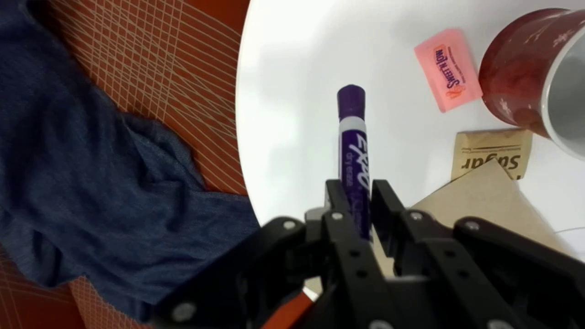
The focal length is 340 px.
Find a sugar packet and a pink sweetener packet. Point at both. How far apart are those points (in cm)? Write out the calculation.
Sugar packet: at (493, 141), depth ≈ 29.5 cm
Pink sweetener packet: at (450, 68), depth ≈ 27.6 cm
Offset across the image ≈ 7.5 cm
Depth offset = 29.5 - 27.6 = 1.9 cm
Straight-line distance = √(offset across the image² + depth offset²) = √(7.5² + 1.9²) = 7.7 cm
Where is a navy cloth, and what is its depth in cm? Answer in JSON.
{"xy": [100, 183], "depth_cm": 59.2}
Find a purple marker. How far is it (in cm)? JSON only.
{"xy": [353, 146], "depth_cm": 18.4}
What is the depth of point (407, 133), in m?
0.304
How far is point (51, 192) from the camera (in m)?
0.586
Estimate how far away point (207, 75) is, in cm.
56.3
